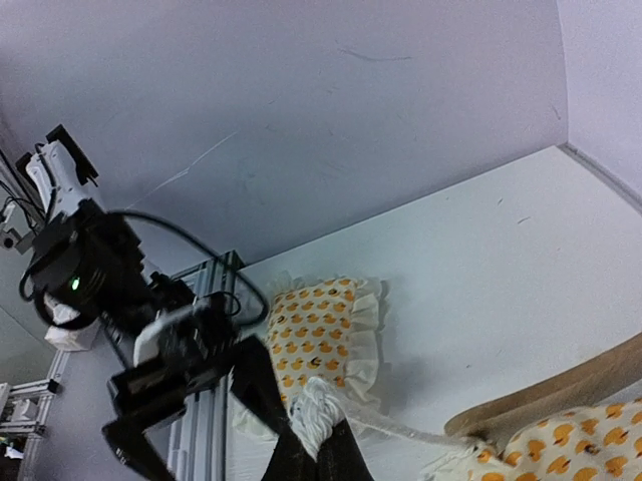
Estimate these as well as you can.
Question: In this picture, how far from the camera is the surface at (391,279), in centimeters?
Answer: 50.9 centimetres.

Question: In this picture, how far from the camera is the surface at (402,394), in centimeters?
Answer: 37.0 centimetres.

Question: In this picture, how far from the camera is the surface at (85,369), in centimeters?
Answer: 62.2 centimetres.

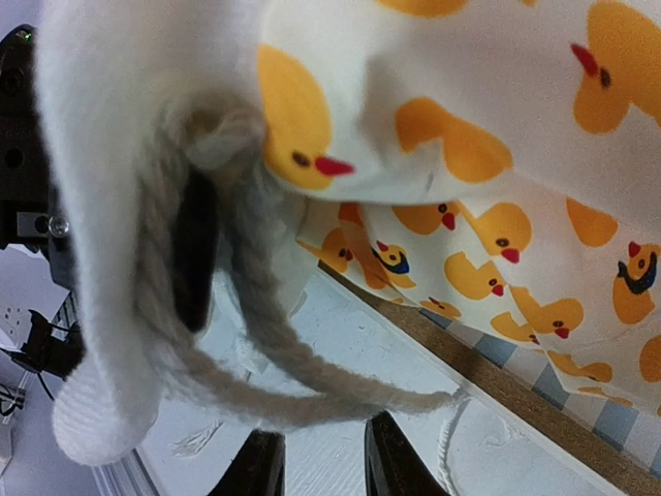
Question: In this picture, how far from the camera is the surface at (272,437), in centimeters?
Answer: 8.2 centimetres.

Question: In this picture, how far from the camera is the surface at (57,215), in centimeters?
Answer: 7.6 centimetres.

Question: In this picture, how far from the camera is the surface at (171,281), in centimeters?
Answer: 3.6 centimetres.

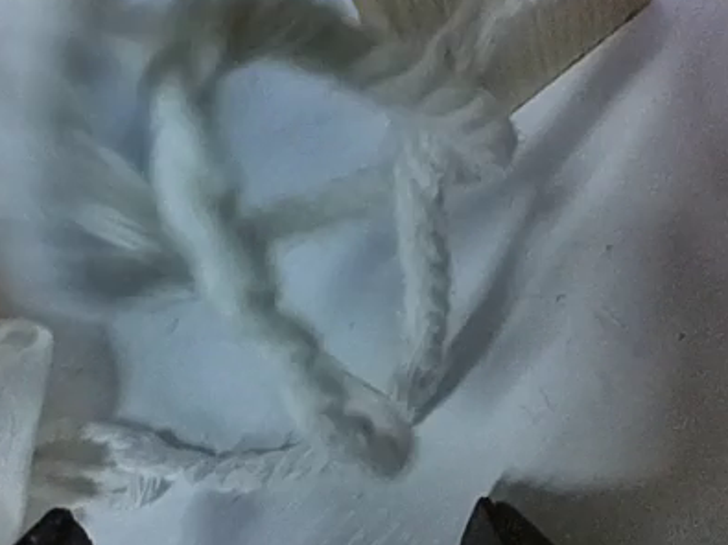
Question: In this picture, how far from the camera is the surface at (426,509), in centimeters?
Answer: 11.0 centimetres.

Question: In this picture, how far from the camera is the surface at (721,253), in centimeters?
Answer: 11.0 centimetres.

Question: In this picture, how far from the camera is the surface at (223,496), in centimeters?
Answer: 12.3 centimetres.

